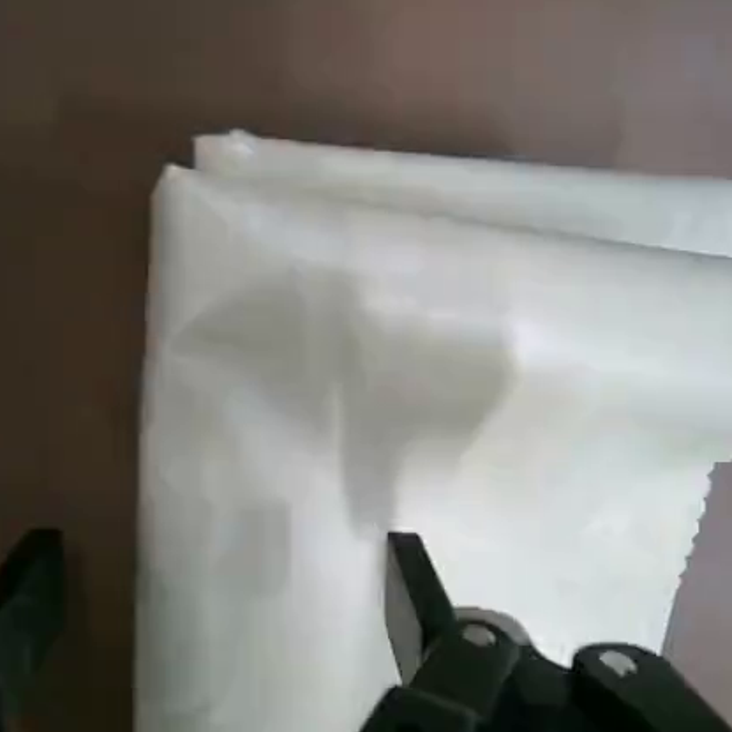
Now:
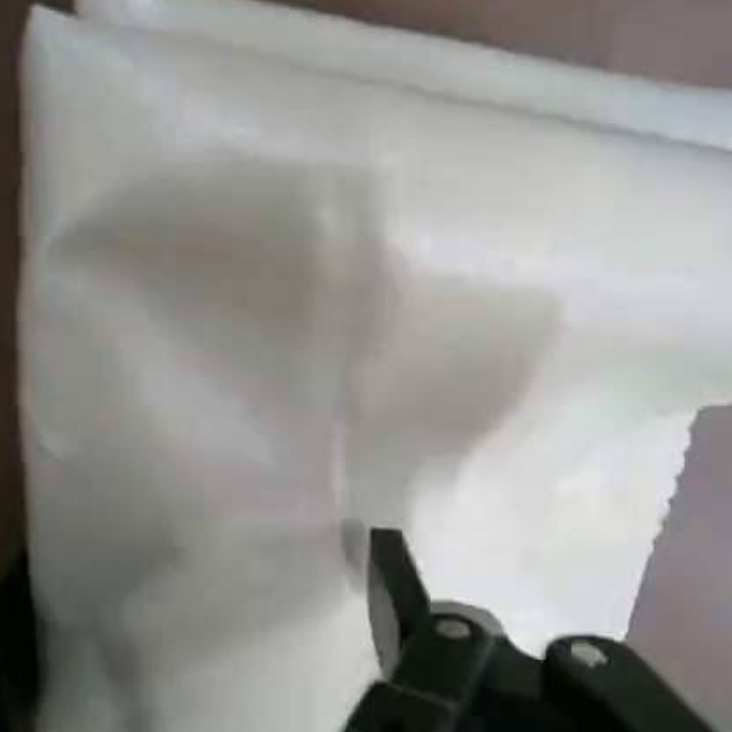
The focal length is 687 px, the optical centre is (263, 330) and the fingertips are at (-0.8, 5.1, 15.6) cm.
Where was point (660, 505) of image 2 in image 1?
[684, 543]
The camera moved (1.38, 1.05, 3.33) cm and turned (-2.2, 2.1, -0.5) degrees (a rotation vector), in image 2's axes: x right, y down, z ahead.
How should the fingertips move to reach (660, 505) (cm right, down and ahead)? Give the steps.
Same point in image 1: (684, 543)
Lens distortion: small, but the point shifts too little to triangulate reliably
Estimated depth ≈ 19.1 cm
Right of the camera ≈ 11.2 cm
Down from the camera ≈ 4.9 cm
Offset = (right, down, depth) - fingertips = (11.2, 4.9, 19.1) - (-0.8, 5.1, 15.6) = (12.0, -0.2, 3.5) cm
Between the fingers? no
